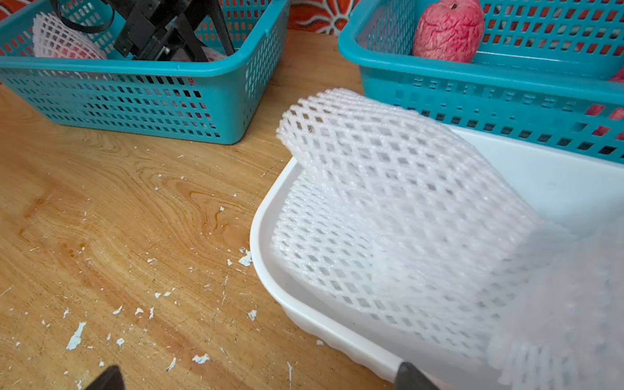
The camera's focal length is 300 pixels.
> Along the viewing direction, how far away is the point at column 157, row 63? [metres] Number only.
0.237
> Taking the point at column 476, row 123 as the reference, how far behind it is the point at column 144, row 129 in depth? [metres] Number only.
0.081
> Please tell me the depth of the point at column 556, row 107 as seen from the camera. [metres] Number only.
0.211
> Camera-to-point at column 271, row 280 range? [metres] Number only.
0.159
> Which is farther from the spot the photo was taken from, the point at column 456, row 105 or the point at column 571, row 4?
point at column 571, row 4
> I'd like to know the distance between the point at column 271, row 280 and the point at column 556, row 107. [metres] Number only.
0.196
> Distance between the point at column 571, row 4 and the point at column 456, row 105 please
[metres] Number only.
0.236
